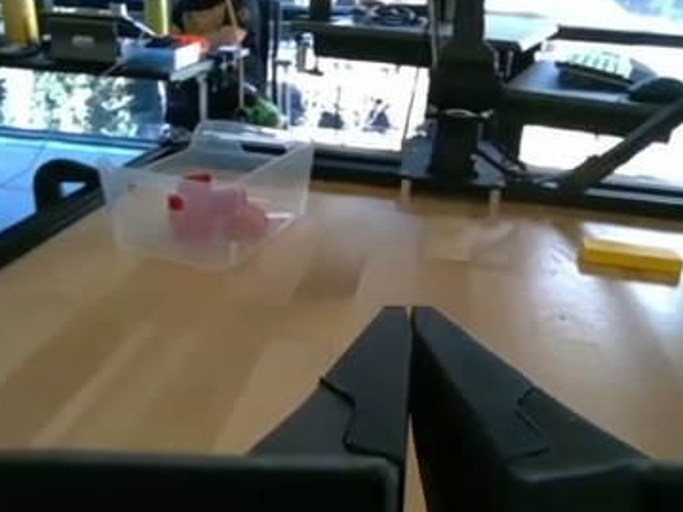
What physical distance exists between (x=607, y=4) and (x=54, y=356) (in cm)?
339.2

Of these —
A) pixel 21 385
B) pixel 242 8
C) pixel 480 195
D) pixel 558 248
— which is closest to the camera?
pixel 21 385

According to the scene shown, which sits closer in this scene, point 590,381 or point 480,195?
point 590,381

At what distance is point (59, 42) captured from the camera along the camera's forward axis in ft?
6.65

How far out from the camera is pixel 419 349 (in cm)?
8.7

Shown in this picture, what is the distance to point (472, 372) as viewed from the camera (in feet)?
0.26

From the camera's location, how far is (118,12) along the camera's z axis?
2035mm

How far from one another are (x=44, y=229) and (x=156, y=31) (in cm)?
193.8

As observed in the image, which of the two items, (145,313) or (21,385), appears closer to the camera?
(21,385)

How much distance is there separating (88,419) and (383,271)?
0.930ft

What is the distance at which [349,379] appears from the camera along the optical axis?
0.248 feet

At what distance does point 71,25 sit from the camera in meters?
2.02

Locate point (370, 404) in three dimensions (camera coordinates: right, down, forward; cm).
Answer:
(0.3, 1.6, 6.9)

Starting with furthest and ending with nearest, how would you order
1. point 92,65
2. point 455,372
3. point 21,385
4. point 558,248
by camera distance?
point 92,65
point 558,248
point 21,385
point 455,372

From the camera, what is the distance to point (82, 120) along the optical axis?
3.55m

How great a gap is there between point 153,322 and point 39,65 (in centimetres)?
193.2

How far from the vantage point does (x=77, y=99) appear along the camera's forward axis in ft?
11.52

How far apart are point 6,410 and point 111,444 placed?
7.2cm

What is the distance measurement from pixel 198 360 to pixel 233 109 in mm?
2302

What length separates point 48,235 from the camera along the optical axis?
0.57 meters

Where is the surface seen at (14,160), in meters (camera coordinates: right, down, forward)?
(-1.873, -0.546, 3.489)

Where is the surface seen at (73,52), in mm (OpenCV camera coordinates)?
(-897, -681, 2019)

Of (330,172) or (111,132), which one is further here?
(111,132)
